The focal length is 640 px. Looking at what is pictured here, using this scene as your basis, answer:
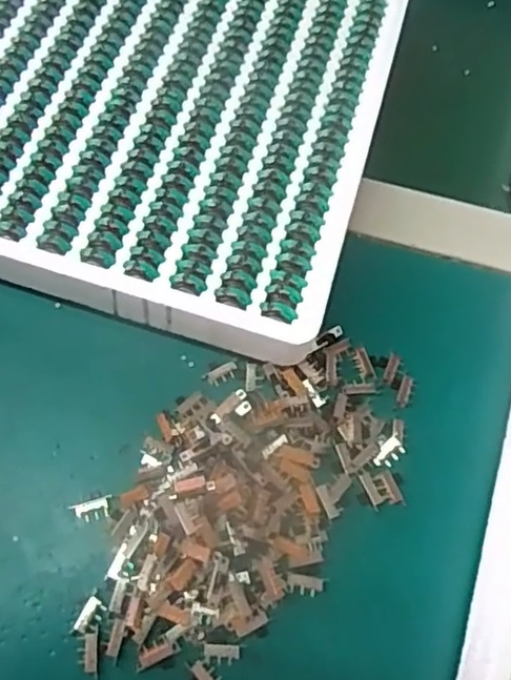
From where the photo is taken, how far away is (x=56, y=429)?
33.4cm

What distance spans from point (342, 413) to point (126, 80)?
238 millimetres

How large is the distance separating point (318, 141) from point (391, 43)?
0.097 metres

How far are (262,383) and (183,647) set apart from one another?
136mm

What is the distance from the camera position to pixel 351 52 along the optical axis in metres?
0.415

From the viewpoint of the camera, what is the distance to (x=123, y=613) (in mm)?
298

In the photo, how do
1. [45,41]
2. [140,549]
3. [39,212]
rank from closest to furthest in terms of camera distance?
1. [140,549]
2. [39,212]
3. [45,41]

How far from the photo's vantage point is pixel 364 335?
1.196ft

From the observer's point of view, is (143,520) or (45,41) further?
(45,41)

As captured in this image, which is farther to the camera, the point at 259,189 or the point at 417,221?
the point at 417,221

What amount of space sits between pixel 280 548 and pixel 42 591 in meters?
0.117

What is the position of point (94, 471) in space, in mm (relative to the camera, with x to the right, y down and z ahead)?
(-84, 68, 325)

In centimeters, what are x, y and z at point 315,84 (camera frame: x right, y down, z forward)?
(3.6, -15.8, 40.0)

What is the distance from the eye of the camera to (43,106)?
0.369 meters

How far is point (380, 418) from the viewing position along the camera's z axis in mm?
350

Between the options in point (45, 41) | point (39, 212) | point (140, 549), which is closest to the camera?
point (140, 549)

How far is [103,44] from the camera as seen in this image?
15.60 inches

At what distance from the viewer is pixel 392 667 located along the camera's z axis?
311 mm

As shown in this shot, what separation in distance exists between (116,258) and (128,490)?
0.121 meters

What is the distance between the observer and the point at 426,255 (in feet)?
1.290

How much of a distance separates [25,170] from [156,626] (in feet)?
0.822

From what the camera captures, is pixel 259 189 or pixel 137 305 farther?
pixel 259 189

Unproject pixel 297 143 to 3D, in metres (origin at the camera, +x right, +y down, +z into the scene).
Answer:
(0.023, -0.116, 0.379)
